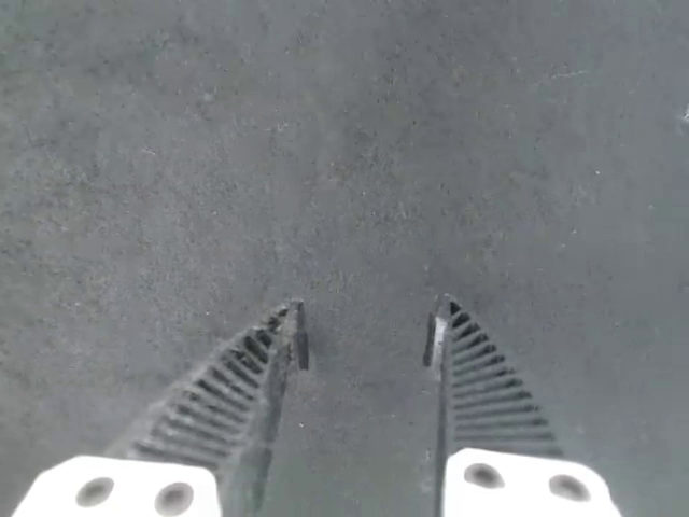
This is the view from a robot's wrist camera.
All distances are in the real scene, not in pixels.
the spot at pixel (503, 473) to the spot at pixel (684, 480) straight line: 187 millimeters
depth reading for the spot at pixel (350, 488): 191 millimeters
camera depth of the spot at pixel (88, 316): 175 millimeters
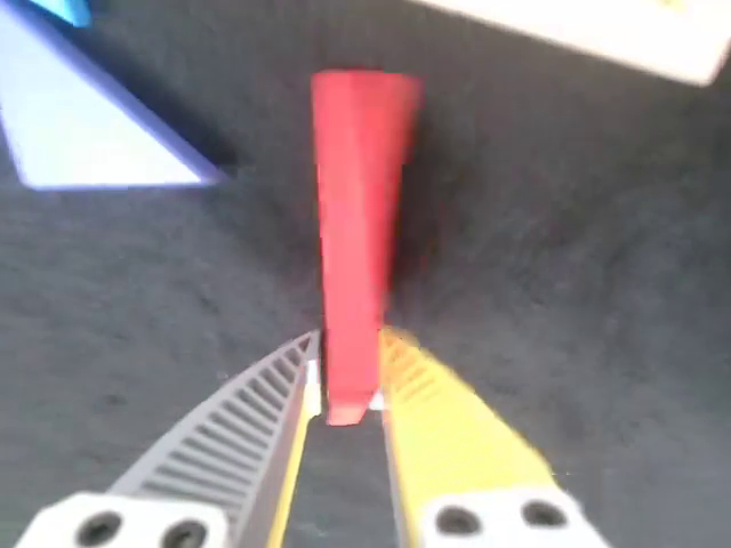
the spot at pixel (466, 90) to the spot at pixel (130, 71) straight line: 79 millimeters
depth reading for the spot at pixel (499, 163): 122 millimeters
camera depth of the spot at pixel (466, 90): 117 millimeters
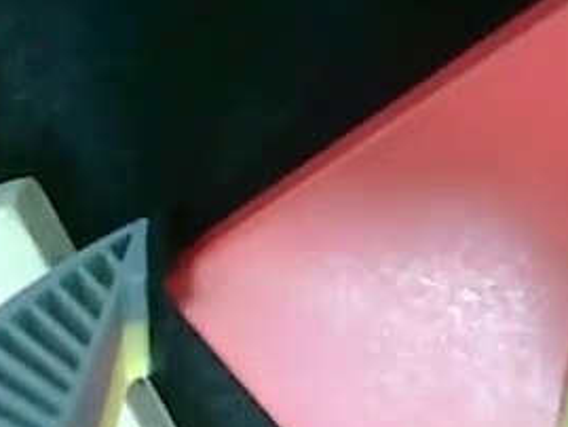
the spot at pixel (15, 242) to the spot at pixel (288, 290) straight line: 33 millimeters
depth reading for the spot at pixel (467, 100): 102 millimeters
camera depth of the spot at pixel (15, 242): 115 millimeters
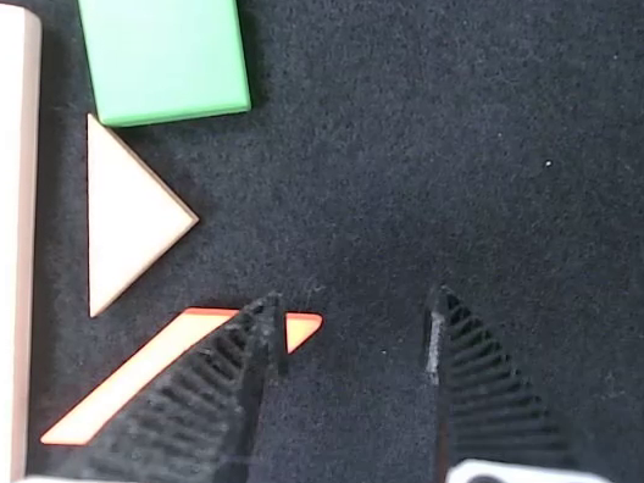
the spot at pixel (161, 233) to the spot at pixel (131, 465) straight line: 68 millimeters
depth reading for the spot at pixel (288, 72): 142 millimeters
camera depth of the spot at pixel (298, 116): 143 millimeters
